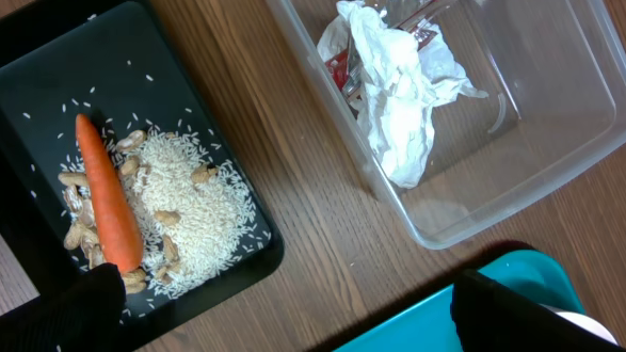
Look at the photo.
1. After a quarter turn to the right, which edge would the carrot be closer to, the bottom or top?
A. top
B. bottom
A. top
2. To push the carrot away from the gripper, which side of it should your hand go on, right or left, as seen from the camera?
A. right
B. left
A. right
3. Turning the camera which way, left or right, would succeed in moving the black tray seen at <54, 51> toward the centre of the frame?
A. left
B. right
A. left
